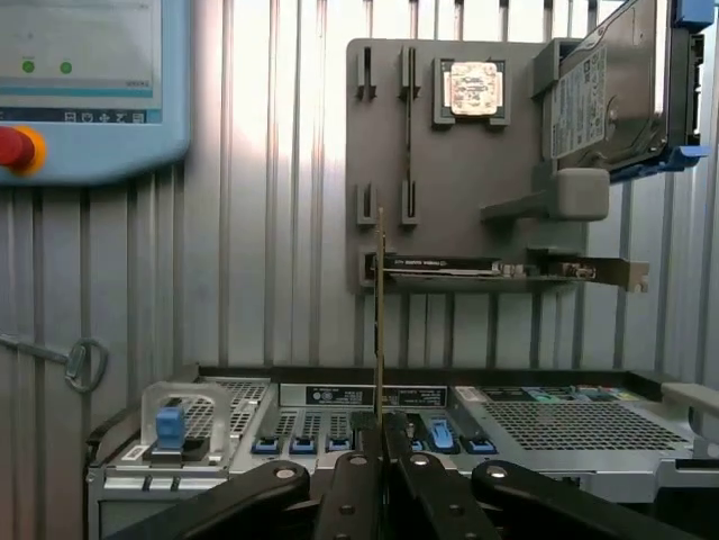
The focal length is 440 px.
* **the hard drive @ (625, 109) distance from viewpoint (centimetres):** 26.6
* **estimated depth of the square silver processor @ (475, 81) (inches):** 14.4
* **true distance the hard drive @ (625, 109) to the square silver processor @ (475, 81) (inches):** 5.2
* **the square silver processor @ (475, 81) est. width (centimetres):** 4.7
